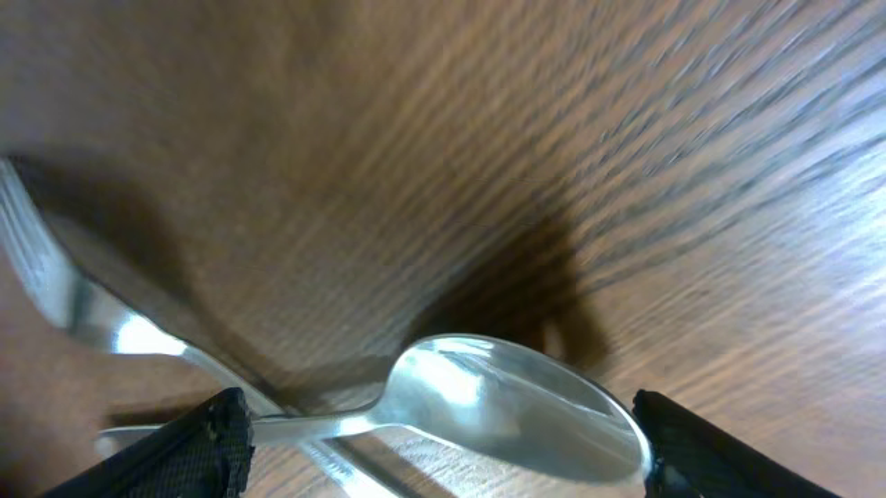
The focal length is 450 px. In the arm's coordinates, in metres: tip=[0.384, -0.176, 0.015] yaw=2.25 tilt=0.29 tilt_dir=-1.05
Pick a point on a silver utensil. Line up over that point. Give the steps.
Silver utensil: pixel (478, 393)
Where the gripper would land: (452, 379)
Gap right in the picture: about 0.007 m
Gap up in the picture: about -0.002 m
Picture right, in the arm's axes = (cos(yaw), sin(yaw)) = (cos(2.25), sin(2.25)) = (-0.628, 0.778)
Picture up, in the arm's axes = (-sin(yaw), cos(yaw)) = (-0.778, -0.628)
Move = gap right * picture right + gap up * picture up = 0.007 * (-0.628, 0.778) + (-0.002) * (-0.778, -0.628) = (-0.003, 0.007) m
Goal = tip + move = (0.384, -0.176) + (-0.003, 0.007) = (0.381, -0.169) m
Distance to move = sqrt((-0.003)^2 + 0.007^2) = 0.008 m
Lined up to begin with (within 0.02 m)? 0.008 < 0.02, so yes
